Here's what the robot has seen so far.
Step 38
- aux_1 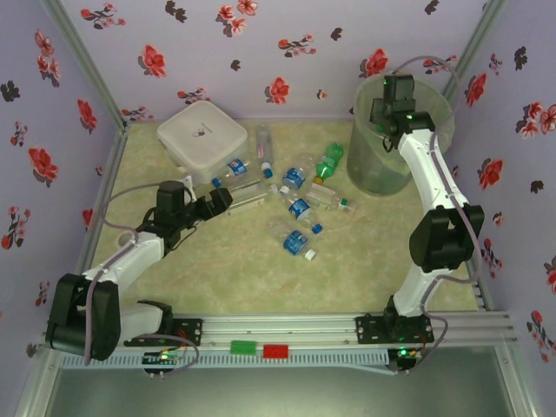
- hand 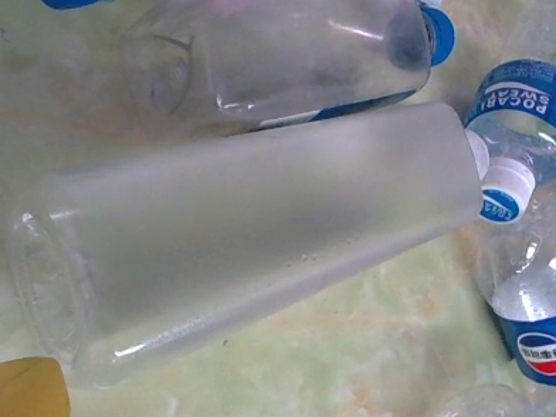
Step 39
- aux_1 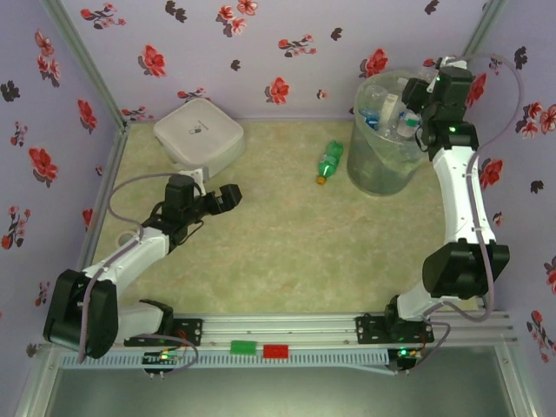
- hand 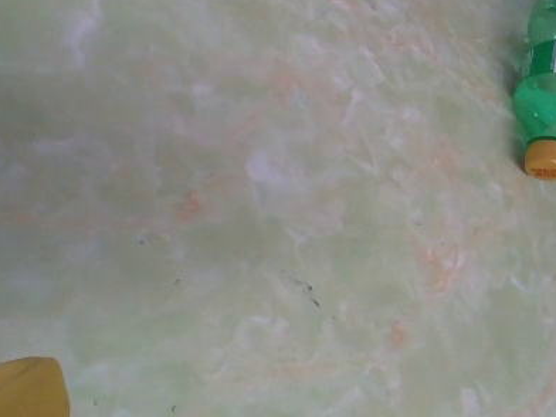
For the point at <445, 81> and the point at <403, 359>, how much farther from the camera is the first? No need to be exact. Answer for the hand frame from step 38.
0.06 m behind.
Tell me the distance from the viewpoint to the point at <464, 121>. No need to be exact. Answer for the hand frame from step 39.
0.36 m, roughly.
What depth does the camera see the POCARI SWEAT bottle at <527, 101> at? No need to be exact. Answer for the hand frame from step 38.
0.28 m, roughly.
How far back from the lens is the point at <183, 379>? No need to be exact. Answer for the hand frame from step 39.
It's about 0.22 m away.
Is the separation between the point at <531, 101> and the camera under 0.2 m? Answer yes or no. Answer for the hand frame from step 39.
no
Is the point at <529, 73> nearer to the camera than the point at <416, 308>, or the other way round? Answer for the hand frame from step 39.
That would be the point at <416, 308>.
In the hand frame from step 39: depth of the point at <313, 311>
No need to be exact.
Estimated at 0.26 m.
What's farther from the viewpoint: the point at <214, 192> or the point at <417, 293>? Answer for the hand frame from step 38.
My answer is the point at <417, 293>.
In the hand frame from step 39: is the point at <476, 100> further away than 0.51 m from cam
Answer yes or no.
no
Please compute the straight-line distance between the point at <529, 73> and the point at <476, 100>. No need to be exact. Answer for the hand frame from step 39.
Best guess: 0.04 m.
